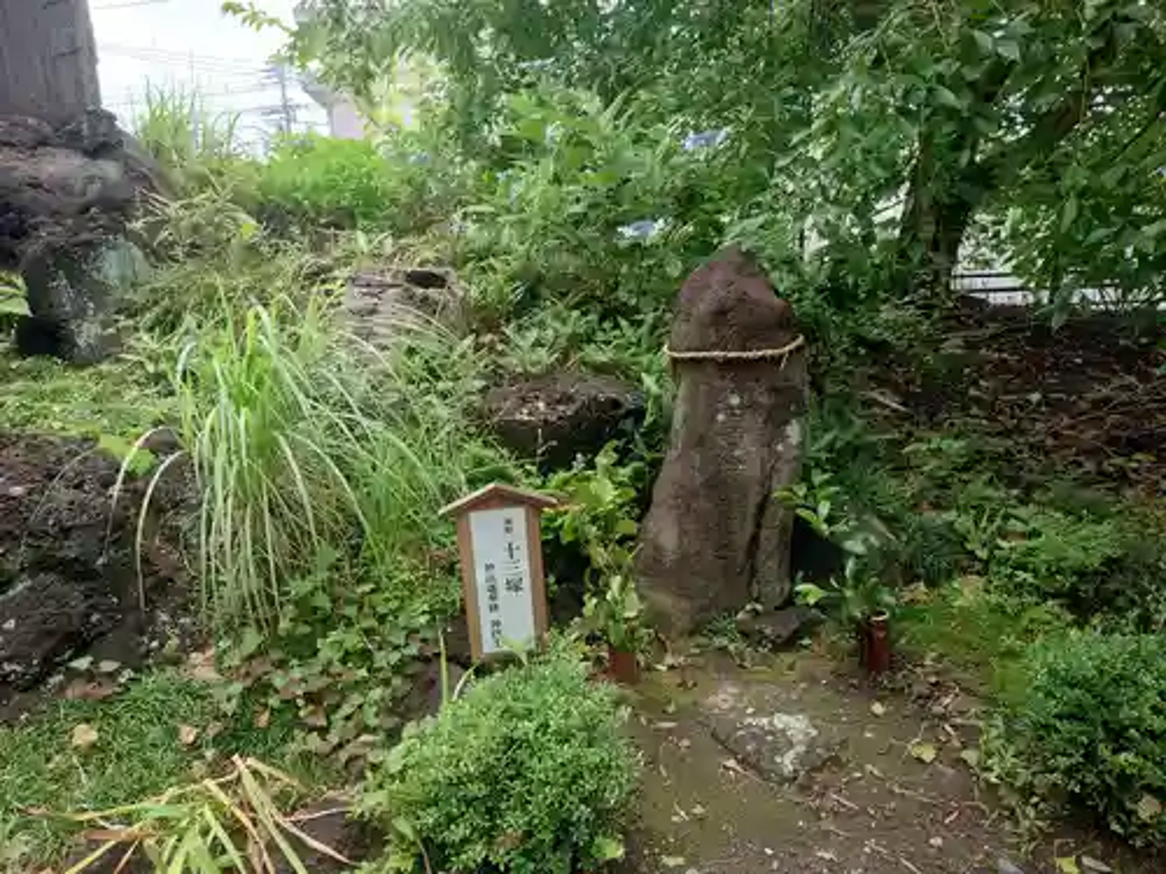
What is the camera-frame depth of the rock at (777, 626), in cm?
286.1
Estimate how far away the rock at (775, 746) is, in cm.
239.3
